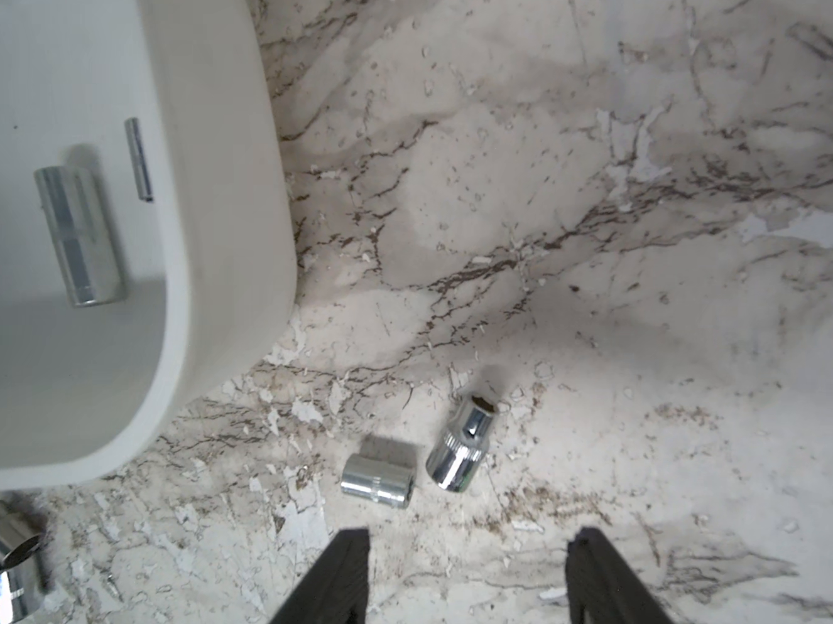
Operator: How far forward, along the gripper's axis, is the stubby socket located at (379,479) from the tips of the jaws? I need it in m. Roughly is fine.
Robot: 0.05 m
Operator: Is the stepped socket located at (461,443) positioned less than 0.08 m from the arm's fingertips?
Robot: Yep
Operator: Left or right of the gripper: the stubby socket located at (379,479)?
Robot: Left
